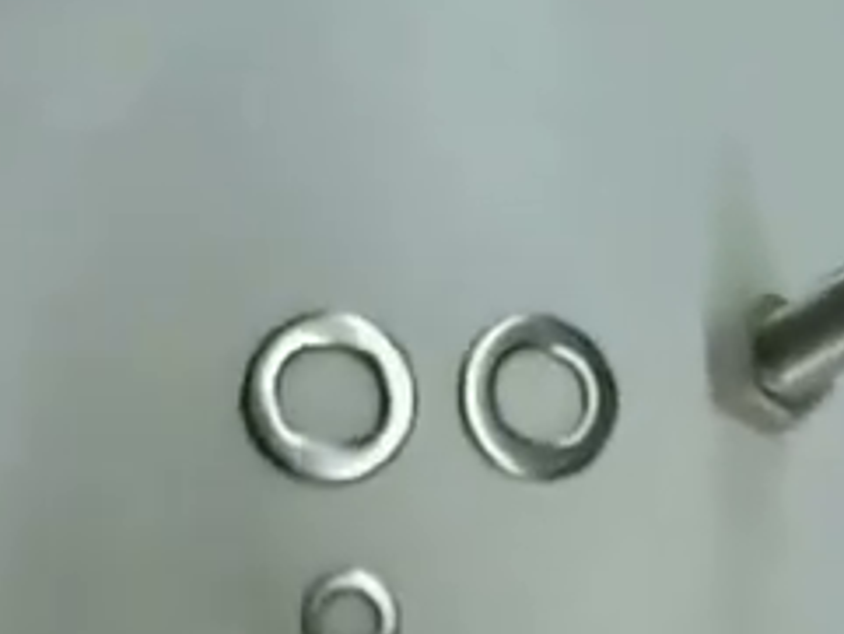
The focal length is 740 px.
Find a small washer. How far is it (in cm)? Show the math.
Position in the image: (530, 457)
Edges: (480, 340), (594, 454)
Size in pixels = √((594 − 480)² + (454 − 340)²) = 161 px
True size ≈ 3.5 cm
Depth = focal length × true size ÷ size in pixels = 740 × 3.5 ÷ 161 = 16.1 cm
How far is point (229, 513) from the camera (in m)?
0.142
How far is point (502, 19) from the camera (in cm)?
18.6
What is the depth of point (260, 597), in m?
0.137
